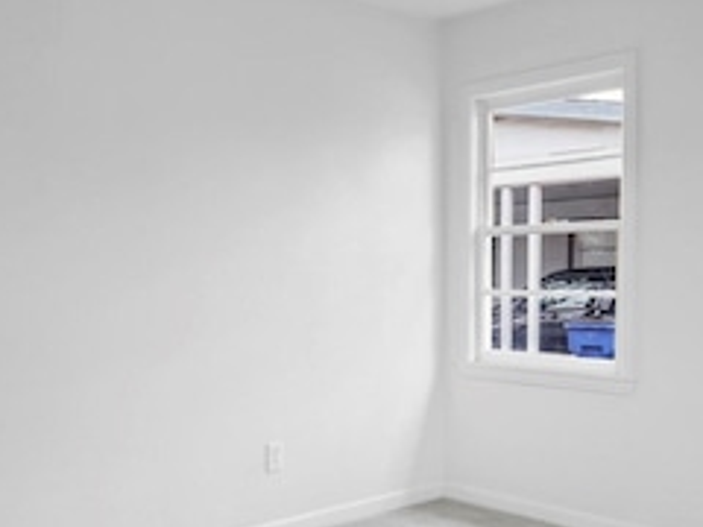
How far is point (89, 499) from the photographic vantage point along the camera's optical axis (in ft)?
11.6

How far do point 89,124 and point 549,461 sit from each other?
105 inches

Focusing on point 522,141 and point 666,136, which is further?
point 522,141

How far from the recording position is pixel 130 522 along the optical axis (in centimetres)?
368

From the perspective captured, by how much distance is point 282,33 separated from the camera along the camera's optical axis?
4.34 metres

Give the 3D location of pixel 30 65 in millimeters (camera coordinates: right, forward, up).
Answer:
(-1165, 3364, 715)

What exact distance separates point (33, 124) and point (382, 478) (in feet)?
8.15

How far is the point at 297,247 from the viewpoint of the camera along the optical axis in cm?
439

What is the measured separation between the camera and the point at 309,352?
174 inches

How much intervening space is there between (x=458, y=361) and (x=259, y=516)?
4.68 ft

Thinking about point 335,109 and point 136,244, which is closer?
point 136,244

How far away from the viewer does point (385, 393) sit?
4.80 meters

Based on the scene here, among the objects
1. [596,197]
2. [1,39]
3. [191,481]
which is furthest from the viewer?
[596,197]

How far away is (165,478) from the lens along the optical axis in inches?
150

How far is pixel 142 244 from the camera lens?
3741 millimetres

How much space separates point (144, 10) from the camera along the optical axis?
12.3 ft

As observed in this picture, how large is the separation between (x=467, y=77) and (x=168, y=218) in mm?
1940

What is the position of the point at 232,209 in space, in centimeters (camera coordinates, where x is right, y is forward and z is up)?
(-52, 411, 23)

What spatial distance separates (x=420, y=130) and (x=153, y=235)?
1787 mm

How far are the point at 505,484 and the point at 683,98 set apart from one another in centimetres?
201

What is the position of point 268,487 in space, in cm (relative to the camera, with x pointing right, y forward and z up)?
(-38, 422, -100)

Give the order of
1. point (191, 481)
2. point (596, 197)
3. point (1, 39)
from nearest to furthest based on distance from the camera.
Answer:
point (1, 39) < point (191, 481) < point (596, 197)
